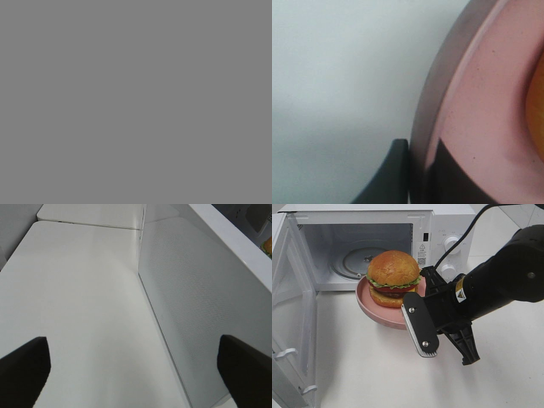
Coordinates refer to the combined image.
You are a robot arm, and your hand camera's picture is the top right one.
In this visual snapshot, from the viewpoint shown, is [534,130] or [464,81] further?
[534,130]

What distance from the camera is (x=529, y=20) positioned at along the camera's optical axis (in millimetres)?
126

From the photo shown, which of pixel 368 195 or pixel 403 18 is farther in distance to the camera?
pixel 403 18

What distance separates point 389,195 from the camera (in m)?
0.077

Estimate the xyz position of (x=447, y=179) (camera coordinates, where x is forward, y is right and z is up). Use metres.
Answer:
(0.087, 0.012, -0.023)

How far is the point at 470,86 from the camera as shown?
0.124 metres

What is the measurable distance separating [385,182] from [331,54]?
0.150m

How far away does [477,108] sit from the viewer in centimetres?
13.0

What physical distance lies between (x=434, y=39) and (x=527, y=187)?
5.65 inches

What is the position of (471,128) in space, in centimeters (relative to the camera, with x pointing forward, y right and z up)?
(13.1, 2.8, -1.2)

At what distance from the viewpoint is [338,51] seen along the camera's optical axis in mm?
215

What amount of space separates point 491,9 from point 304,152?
0.182 m

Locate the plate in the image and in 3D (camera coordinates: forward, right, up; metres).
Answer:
[479, 99], at (0.130, 0.032, 0.001)

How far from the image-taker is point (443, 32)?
256mm

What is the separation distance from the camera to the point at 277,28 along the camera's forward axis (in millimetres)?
192

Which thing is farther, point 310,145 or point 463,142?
point 310,145

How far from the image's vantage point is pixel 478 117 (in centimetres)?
13.2

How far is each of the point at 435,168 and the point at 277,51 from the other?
0.150 metres
